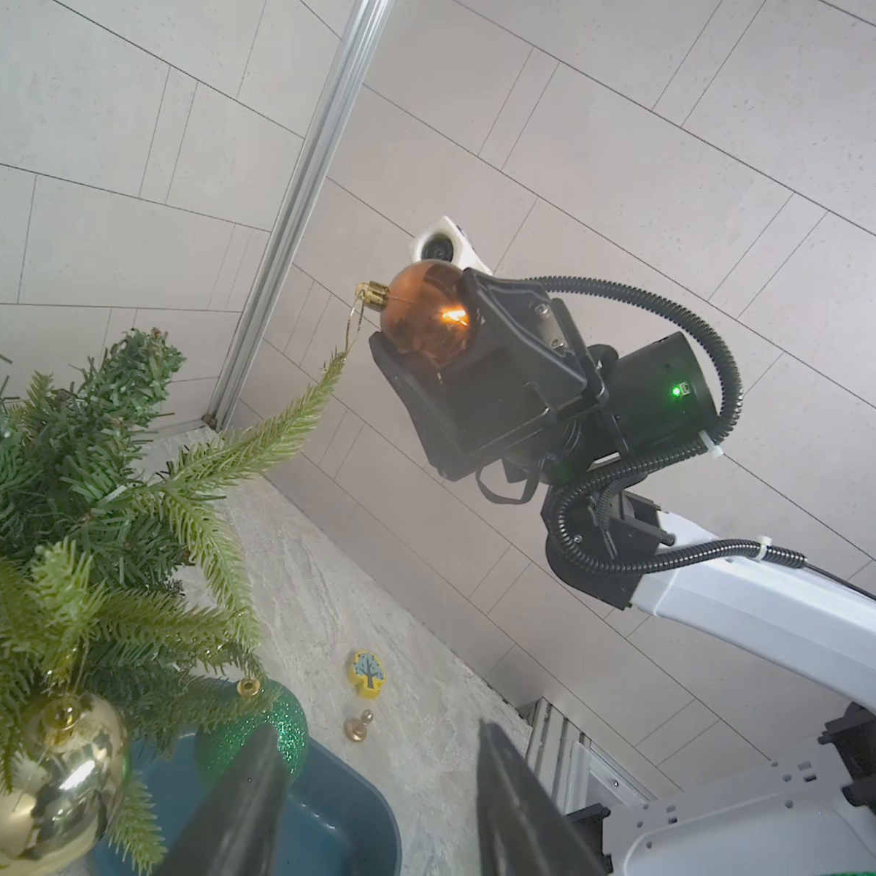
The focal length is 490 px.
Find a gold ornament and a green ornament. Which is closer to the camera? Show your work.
Gold ornament: at (27, 831), depth ≈ 16.1 cm
Green ornament: at (217, 743), depth ≈ 23.2 cm
Comparison: 16.1 < 23.2
Answer: gold ornament
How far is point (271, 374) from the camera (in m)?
0.841
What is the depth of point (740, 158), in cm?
52.8
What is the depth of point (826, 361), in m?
0.536
